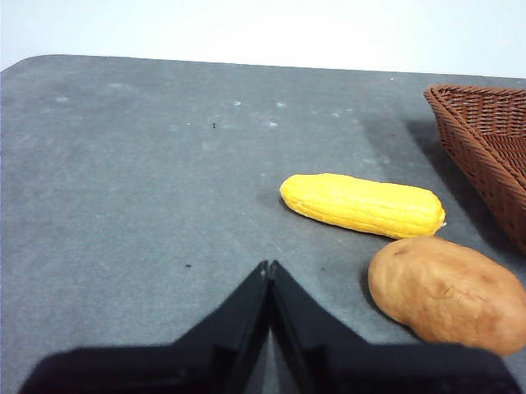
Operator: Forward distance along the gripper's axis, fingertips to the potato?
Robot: 6.7 cm or so.
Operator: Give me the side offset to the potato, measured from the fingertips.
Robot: Roughly 9.5 cm to the right for the potato.
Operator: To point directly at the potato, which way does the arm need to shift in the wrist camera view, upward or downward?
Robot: Down, in the image.
